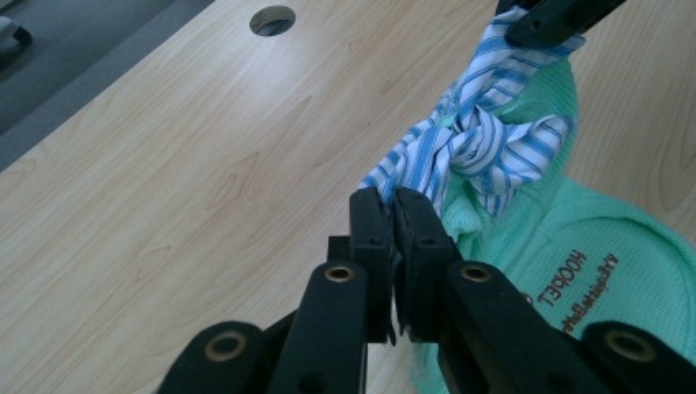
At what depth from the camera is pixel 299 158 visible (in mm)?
289

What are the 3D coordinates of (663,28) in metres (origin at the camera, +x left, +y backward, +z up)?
(-0.276, -0.310, 0.148)

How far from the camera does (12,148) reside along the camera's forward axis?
3.476 feet

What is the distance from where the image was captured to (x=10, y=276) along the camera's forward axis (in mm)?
267

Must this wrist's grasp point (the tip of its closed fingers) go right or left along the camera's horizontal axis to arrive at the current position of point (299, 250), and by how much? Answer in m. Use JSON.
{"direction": "left", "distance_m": 0.044}

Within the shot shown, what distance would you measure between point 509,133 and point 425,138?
1.69 inches

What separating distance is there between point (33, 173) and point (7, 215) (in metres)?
0.041

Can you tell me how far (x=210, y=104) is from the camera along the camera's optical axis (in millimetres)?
326

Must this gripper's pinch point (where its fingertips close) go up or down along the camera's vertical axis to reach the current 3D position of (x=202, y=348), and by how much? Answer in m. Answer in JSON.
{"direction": "down", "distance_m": 0.016}

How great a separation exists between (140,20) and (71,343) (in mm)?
1381

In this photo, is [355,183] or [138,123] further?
[138,123]

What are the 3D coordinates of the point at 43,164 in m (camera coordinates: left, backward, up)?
(0.271, -0.314, 0.029)

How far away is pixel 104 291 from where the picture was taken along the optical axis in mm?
254

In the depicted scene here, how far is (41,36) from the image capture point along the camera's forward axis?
4.220ft

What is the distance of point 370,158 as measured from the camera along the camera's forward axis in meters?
0.282

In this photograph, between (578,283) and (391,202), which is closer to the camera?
(391,202)

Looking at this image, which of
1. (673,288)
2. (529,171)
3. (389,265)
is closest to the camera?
(389,265)

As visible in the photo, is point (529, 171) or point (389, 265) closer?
point (389, 265)

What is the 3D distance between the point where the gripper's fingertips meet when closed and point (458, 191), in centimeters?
4.2

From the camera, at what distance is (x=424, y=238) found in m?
0.077

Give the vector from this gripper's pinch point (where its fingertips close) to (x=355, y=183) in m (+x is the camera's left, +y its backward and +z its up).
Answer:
(0.004, -0.160, 0.018)

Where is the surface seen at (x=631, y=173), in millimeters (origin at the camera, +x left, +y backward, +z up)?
(-202, -253, 17)

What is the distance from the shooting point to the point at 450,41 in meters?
0.330

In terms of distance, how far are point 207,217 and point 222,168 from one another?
0.145ft

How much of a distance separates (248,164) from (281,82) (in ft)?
0.295

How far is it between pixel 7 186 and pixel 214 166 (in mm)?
186

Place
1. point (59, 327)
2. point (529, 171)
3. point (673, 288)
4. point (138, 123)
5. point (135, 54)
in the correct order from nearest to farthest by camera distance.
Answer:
1. point (529, 171)
2. point (673, 288)
3. point (59, 327)
4. point (138, 123)
5. point (135, 54)
